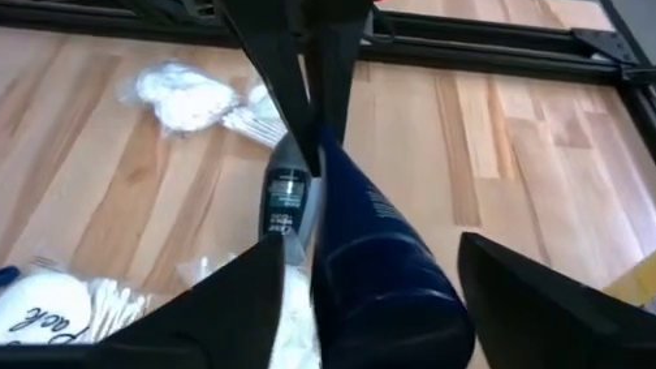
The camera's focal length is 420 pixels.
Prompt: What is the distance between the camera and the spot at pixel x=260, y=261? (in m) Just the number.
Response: 0.088

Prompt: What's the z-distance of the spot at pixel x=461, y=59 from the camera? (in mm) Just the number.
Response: 462

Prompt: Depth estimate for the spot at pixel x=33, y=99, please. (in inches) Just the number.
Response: 15.8

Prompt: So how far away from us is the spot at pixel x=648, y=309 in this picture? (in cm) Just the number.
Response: 23.0

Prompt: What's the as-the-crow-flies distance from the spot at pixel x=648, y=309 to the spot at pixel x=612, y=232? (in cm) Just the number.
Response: 13.4

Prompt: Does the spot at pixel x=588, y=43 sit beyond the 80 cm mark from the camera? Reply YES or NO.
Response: NO

